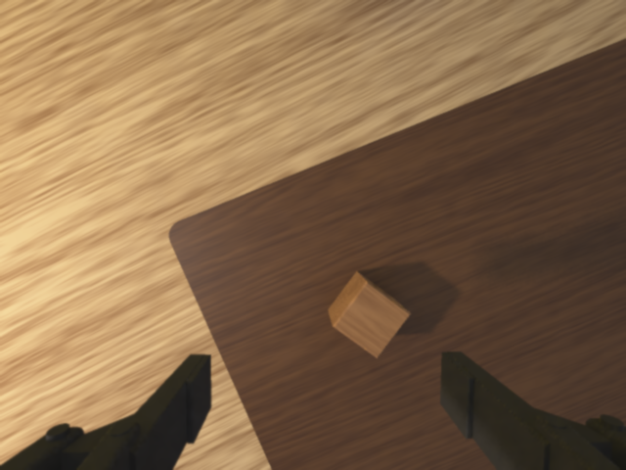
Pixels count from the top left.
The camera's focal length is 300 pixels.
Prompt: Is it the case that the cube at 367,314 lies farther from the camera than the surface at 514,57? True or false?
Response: False.

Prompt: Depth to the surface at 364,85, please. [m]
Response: Around 0.245 meters.

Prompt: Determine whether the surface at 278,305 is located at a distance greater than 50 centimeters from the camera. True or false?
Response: False.

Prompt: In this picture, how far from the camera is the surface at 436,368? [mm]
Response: Around 261 millimeters.

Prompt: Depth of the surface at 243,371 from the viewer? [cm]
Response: Around 25.5 centimeters.

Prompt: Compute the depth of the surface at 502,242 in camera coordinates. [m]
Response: Around 0.256 meters.

